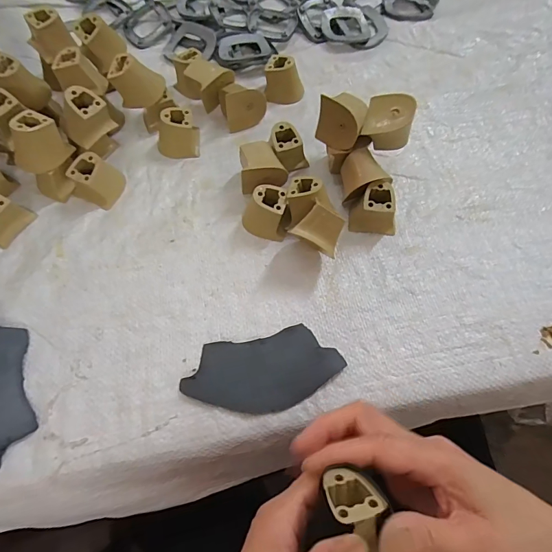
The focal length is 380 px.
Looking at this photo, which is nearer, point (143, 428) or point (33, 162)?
point (143, 428)

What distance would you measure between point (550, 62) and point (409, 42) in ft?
0.549

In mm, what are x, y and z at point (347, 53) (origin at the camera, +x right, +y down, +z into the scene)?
(90, -279, 478)

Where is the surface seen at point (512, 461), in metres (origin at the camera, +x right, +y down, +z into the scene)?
(0.569, 0.447, 0.918)

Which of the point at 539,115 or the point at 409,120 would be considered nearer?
the point at 409,120

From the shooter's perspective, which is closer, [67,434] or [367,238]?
[67,434]

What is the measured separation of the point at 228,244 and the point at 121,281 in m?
0.103

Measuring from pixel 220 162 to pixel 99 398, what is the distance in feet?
0.834

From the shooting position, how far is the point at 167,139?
1.310ft

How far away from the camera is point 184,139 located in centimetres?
39.6

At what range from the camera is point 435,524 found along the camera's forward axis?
0.570 ft

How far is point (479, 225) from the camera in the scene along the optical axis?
1.213 ft

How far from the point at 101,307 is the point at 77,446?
0.367 feet

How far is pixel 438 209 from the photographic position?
14.83 inches

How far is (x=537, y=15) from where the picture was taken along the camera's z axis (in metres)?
0.474

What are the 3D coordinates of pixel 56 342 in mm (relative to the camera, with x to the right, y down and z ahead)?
(-186, 56, 323)

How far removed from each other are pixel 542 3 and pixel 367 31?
0.220 meters

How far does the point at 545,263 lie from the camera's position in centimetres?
35.2

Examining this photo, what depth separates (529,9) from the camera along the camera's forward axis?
479mm

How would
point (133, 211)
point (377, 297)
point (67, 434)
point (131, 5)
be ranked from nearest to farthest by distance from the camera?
point (67, 434) < point (377, 297) < point (133, 211) < point (131, 5)

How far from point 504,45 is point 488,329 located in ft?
1.224

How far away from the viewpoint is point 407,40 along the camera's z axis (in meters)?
0.486

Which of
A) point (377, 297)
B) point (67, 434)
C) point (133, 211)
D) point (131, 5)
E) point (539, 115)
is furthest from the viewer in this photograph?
point (131, 5)
